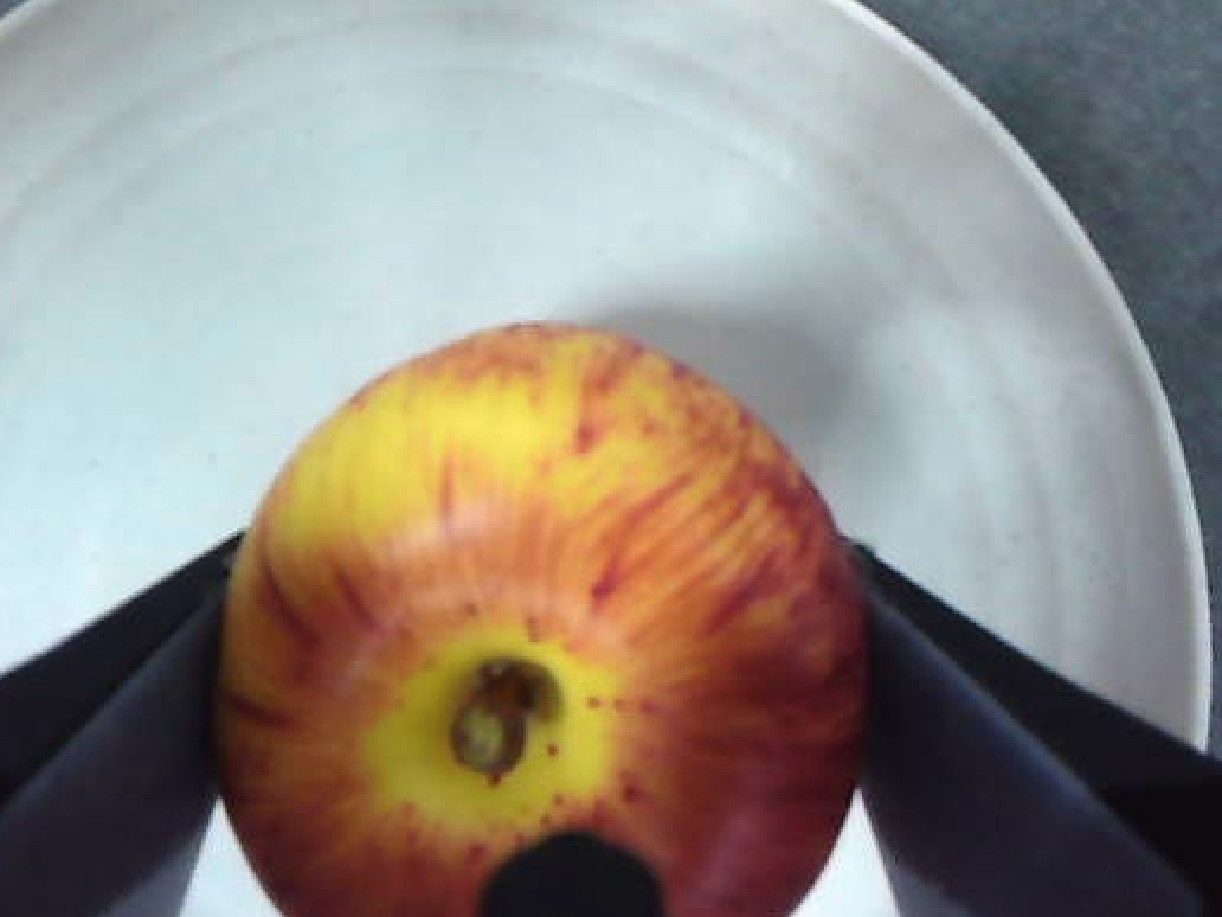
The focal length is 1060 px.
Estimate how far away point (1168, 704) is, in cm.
13.7
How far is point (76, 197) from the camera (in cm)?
16.3
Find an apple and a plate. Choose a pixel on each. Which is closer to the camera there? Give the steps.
Apple: pixel (548, 593), depth ≈ 9.5 cm
Plate: pixel (320, 133), depth ≈ 16.4 cm
Depths: 9.5 < 16.4
Answer: apple
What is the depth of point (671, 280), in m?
0.16
